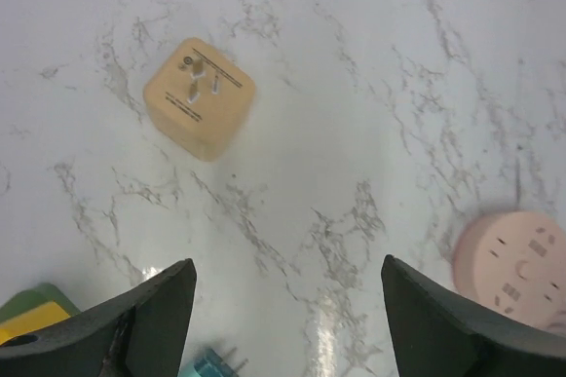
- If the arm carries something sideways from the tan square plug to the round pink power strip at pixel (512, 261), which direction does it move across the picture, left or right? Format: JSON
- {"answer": "right"}
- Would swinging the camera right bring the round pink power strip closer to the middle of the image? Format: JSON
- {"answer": "yes"}
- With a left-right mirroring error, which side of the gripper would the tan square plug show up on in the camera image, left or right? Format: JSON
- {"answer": "right"}
